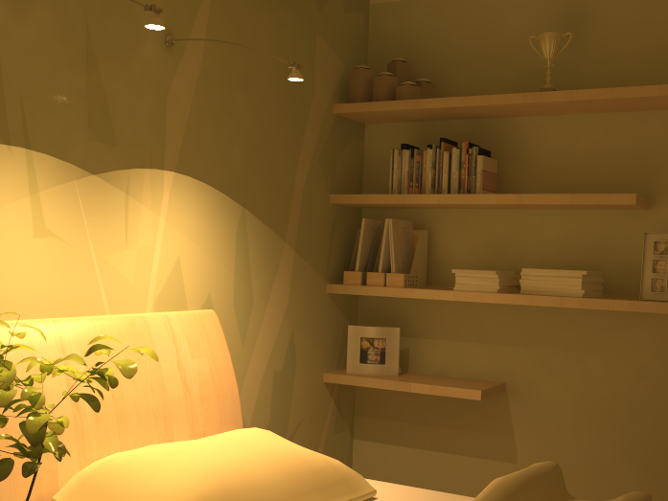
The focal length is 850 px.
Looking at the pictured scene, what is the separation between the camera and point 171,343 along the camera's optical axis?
2.77m

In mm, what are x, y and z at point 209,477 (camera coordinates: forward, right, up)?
(2133, -313, -571)

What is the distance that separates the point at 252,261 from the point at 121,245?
70 cm

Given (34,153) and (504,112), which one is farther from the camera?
(504,112)

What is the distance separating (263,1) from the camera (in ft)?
10.9

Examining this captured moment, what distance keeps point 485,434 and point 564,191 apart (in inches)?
44.1

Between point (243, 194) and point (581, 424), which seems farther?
point (581, 424)

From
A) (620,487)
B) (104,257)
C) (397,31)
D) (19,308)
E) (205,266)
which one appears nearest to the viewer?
(19,308)

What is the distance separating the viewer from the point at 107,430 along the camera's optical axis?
243 centimetres

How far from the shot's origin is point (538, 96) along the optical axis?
3.33 m

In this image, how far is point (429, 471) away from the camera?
3.85 metres

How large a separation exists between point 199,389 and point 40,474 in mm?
681

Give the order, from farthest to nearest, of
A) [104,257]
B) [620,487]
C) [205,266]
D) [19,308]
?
[620,487] > [205,266] > [104,257] > [19,308]

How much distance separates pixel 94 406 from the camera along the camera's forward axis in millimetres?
1868

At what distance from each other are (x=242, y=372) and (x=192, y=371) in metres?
0.50

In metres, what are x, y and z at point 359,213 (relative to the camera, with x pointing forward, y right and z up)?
(4.05, 0.12, 0.18)

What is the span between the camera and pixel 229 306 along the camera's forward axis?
320cm

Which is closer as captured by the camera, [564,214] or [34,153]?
[34,153]

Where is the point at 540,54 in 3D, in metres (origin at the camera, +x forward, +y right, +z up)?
(3.50, 0.85, 0.81)

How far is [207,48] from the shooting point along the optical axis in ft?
10.0

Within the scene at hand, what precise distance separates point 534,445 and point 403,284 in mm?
898

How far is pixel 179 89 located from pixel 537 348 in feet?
5.99

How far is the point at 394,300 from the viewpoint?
156 inches
